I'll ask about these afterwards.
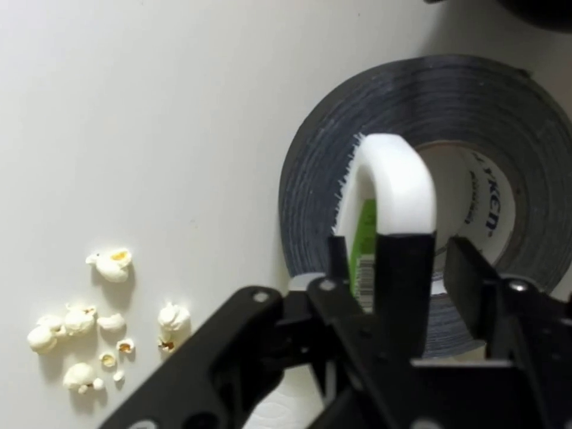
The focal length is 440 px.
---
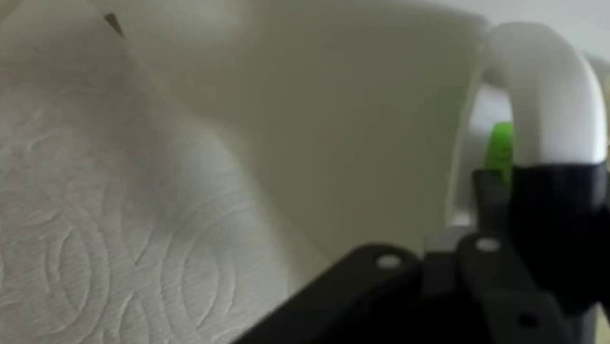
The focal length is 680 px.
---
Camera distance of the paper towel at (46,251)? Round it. 23 cm
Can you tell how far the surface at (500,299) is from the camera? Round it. 10 cm
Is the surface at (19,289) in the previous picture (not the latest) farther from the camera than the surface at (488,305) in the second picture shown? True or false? True
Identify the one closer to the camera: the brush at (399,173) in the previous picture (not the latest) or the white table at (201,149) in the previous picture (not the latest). The brush
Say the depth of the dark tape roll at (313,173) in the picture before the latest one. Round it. 20 cm
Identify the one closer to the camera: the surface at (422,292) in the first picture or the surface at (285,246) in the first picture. The surface at (422,292) in the first picture
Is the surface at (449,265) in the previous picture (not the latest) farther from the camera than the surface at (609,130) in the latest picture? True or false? False
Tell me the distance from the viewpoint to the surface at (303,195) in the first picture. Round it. 20 cm
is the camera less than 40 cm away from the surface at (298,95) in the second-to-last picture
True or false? True
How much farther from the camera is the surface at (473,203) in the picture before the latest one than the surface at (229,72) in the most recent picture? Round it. 4 cm
